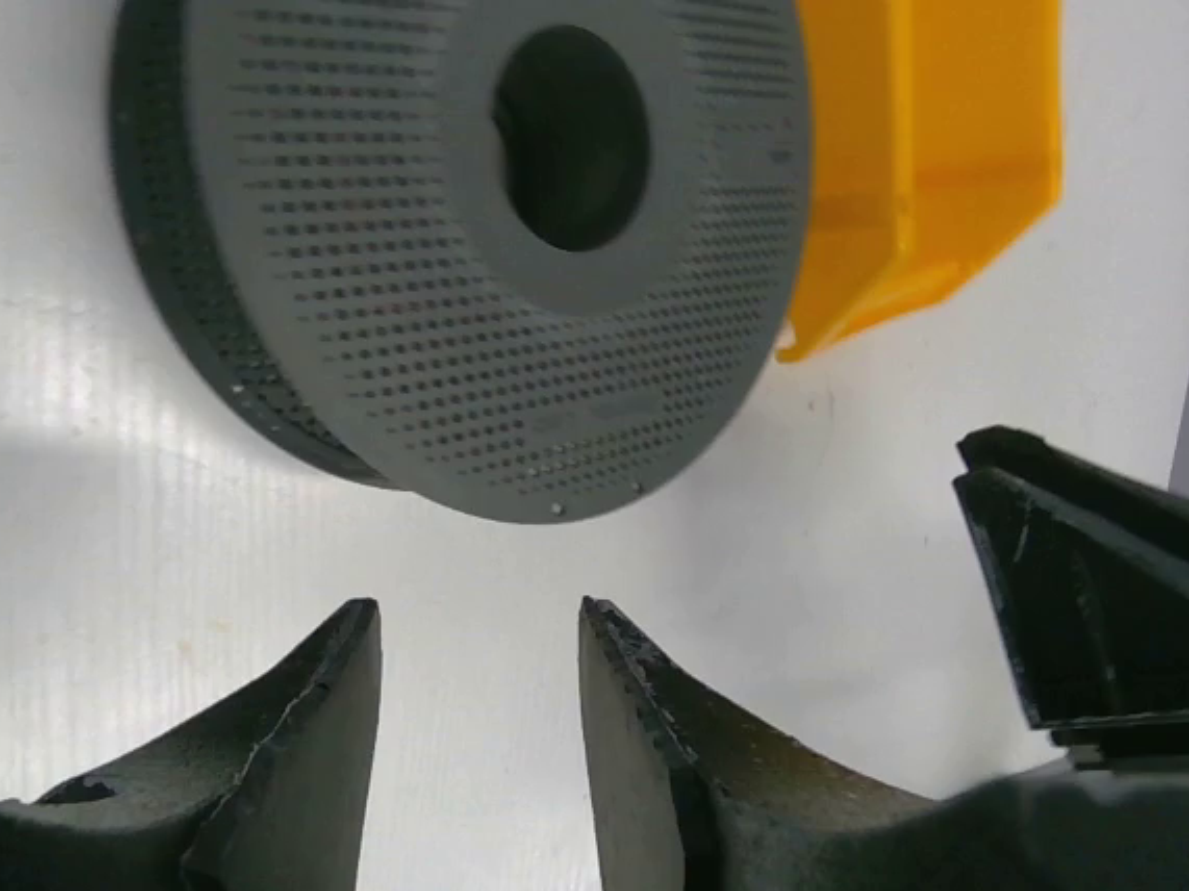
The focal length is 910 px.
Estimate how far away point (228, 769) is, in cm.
7.8
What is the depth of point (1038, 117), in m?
0.351
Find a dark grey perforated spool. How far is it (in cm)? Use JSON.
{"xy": [442, 334], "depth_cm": 21.8}
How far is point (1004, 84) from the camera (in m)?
0.355
